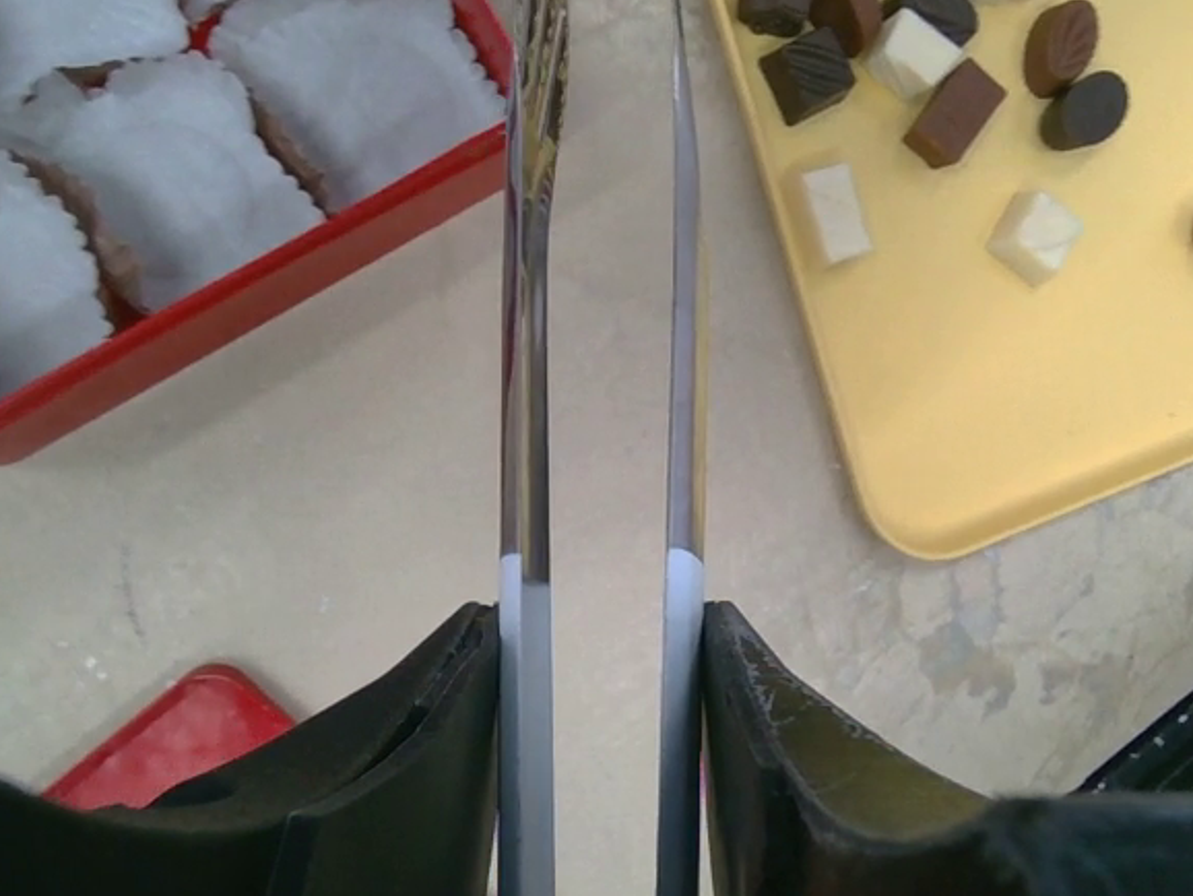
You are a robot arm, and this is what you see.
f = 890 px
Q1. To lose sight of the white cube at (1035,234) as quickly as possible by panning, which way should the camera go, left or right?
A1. left

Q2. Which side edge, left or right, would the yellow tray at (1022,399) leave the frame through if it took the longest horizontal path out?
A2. left

